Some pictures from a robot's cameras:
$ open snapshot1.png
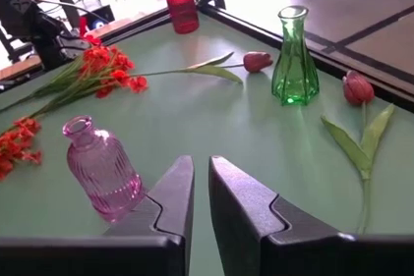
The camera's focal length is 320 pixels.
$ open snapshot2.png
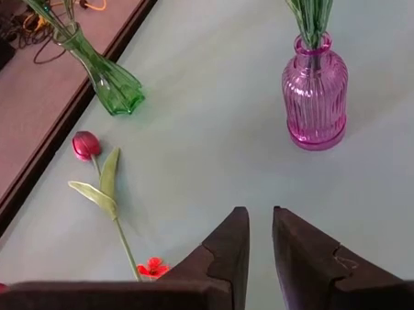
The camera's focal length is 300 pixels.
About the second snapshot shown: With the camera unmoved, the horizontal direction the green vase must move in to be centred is right.
